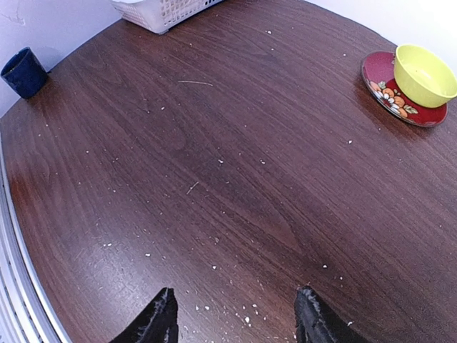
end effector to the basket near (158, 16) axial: 38 cm.
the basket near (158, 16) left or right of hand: Left.
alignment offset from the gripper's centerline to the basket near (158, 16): 14 cm left; 20 cm up.
